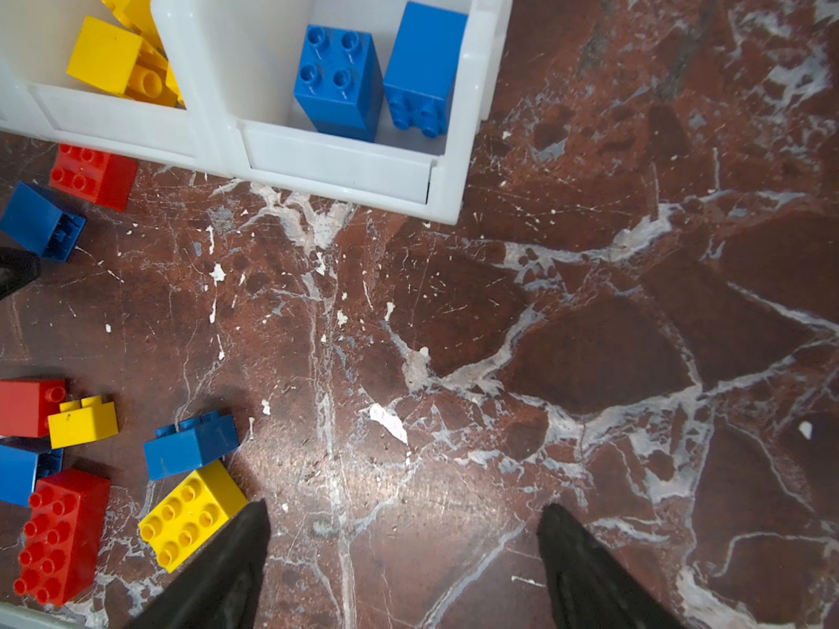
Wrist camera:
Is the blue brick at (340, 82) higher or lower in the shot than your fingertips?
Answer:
higher
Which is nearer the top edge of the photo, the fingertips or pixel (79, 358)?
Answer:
pixel (79, 358)
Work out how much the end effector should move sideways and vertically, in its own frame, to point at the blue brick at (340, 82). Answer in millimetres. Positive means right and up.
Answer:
-25, 104
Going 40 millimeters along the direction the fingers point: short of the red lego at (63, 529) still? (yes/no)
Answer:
yes
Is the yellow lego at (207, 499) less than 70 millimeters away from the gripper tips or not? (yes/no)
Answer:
no
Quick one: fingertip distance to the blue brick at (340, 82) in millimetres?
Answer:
168
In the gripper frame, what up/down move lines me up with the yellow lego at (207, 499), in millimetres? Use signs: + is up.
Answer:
-84
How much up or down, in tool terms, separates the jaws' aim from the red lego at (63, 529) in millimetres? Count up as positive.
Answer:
-110
